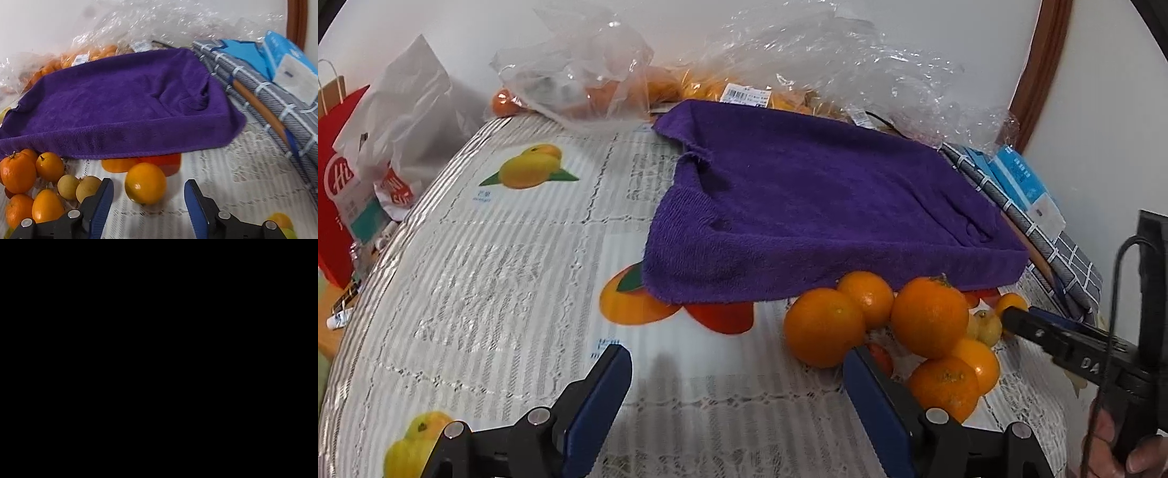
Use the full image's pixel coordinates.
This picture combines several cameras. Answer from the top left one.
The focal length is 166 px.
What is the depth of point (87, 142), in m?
0.158
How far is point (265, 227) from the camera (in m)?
0.056
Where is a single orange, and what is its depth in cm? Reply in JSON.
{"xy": [145, 183], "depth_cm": 12.0}
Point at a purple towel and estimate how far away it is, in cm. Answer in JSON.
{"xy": [118, 107], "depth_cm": 22.3}
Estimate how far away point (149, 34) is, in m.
0.330
